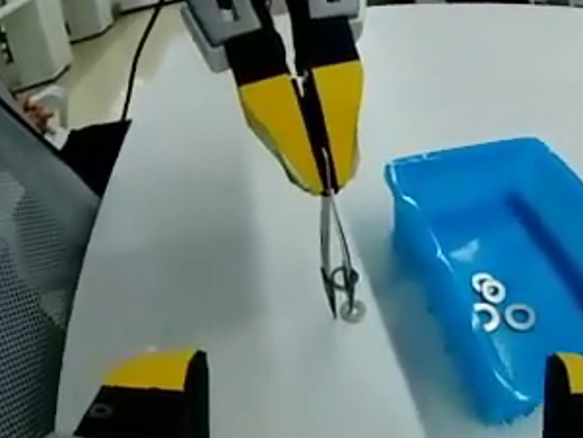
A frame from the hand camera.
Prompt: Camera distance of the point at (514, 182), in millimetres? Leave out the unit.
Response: 272

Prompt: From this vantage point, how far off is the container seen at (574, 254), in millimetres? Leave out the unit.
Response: 224

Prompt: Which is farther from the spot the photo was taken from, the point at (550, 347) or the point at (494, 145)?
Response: point at (494, 145)

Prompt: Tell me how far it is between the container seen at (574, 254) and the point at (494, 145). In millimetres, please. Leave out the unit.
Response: 95

